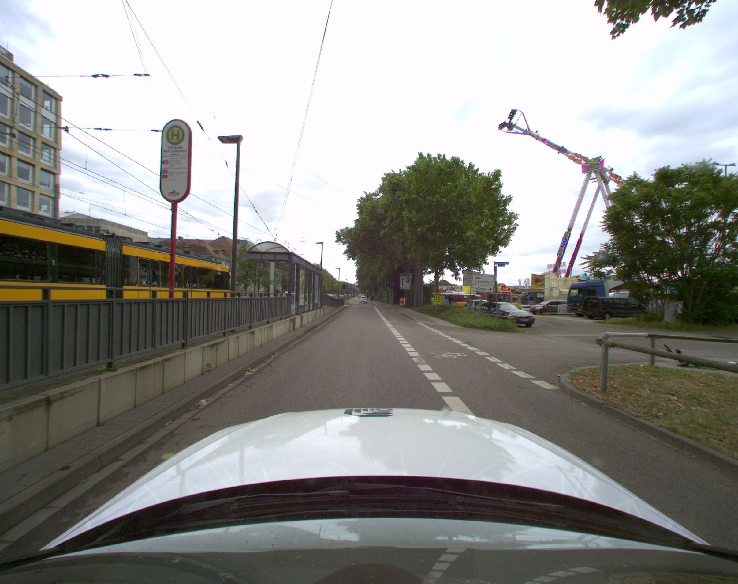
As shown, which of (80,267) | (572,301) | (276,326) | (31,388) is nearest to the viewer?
(31,388)

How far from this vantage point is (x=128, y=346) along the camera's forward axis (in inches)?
145

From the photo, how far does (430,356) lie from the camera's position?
738 centimetres

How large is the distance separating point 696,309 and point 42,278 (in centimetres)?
3099

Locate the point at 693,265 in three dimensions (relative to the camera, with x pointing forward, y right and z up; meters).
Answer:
(19.03, 20.38, 1.65)

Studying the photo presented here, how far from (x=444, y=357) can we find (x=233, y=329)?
16.5ft

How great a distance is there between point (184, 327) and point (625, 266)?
23809mm

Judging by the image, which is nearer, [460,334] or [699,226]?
[460,334]

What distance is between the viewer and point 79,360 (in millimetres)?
3040

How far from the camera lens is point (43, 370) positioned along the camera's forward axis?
271cm

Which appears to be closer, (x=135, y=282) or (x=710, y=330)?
(x=135, y=282)

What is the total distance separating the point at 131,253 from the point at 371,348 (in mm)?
12584

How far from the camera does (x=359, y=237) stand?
3748cm

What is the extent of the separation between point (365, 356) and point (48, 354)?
554 cm

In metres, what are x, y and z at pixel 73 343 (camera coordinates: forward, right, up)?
(3.00, -3.04, -0.53)

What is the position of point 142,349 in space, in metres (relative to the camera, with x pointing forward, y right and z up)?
(3.95, -3.07, -0.76)

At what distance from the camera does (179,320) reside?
4.69 metres

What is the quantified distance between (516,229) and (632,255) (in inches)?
310

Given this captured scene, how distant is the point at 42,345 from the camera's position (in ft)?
8.86

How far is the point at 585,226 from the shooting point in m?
73.9

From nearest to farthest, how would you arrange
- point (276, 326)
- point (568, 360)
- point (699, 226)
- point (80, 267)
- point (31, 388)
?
point (31, 388)
point (568, 360)
point (276, 326)
point (80, 267)
point (699, 226)

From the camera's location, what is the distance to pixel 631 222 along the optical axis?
18451mm

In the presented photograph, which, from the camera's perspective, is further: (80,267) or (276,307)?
(80,267)
